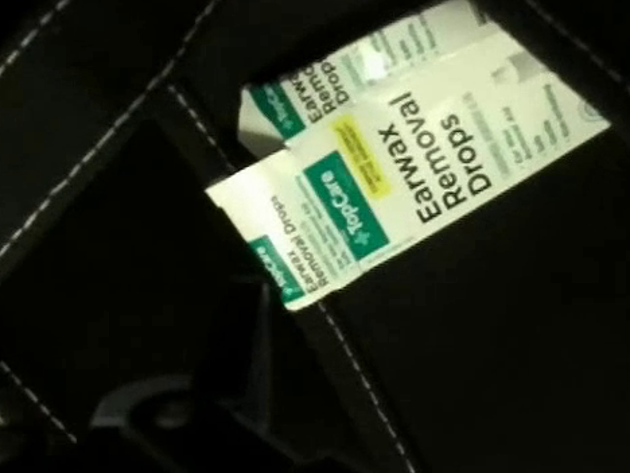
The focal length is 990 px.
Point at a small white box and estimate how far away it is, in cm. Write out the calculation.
Pixel: (427, 158)
Edges: (254, 248), (552, 73)
Span in pixels = √((552 - 254)² + (248 - 73)²) = 346 px
Real span ≈ 8.8 cm
Depth = focal length · real span / span in pixels = 990 · 8.8 / 346 = 25.2 cm
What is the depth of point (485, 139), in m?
0.249
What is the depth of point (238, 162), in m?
0.252
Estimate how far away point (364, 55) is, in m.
0.242
